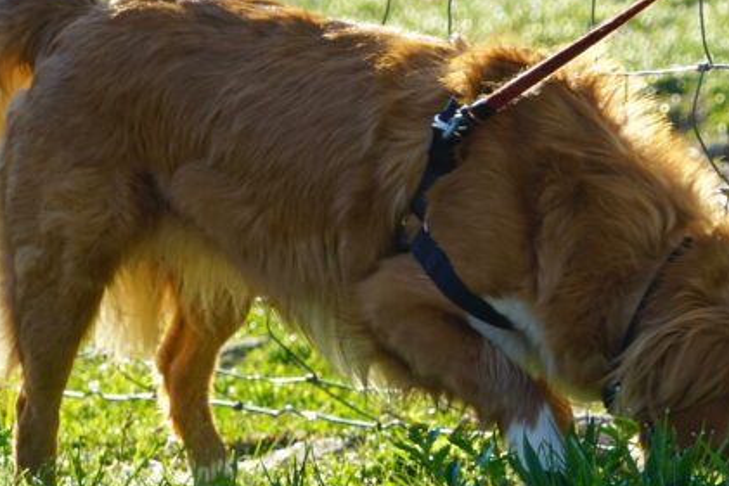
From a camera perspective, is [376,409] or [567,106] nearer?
[567,106]

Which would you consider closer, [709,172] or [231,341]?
[709,172]

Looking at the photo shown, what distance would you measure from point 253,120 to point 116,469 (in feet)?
3.70

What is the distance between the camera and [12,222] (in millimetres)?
5196

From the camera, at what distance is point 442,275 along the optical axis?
14.7 ft

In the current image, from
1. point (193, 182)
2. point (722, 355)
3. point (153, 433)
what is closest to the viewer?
point (722, 355)

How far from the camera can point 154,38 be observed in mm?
5053

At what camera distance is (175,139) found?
5.00m

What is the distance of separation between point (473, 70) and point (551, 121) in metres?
0.24

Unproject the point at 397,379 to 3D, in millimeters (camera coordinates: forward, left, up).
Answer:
(4729, -85, -353)

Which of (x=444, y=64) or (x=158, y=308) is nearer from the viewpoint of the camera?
(x=444, y=64)

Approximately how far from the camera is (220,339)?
5717mm

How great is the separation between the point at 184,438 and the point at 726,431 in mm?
2077

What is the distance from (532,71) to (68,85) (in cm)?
141

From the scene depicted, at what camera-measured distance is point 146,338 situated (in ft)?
18.5

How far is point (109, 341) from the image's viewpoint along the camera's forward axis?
565 centimetres

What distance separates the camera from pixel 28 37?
5345 millimetres

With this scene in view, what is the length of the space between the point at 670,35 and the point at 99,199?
20.3ft

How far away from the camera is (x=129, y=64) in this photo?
5.04 meters

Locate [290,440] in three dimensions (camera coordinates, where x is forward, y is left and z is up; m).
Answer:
(5.79, 0.23, -0.62)

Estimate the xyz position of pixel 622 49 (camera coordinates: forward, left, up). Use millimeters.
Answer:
(10430, -1469, 1107)

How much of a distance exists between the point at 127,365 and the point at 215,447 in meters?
1.15

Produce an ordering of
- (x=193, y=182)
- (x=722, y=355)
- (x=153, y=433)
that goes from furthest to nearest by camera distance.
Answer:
(x=153, y=433) → (x=193, y=182) → (x=722, y=355)
